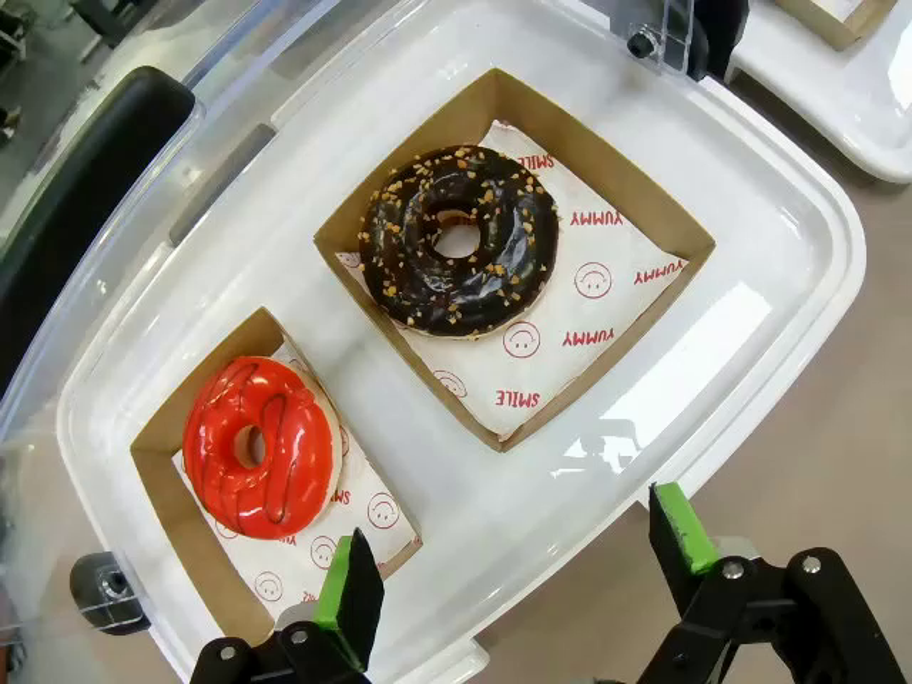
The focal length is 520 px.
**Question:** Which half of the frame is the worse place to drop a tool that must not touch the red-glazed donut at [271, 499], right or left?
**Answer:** left

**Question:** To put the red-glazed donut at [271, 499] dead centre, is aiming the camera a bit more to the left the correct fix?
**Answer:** yes

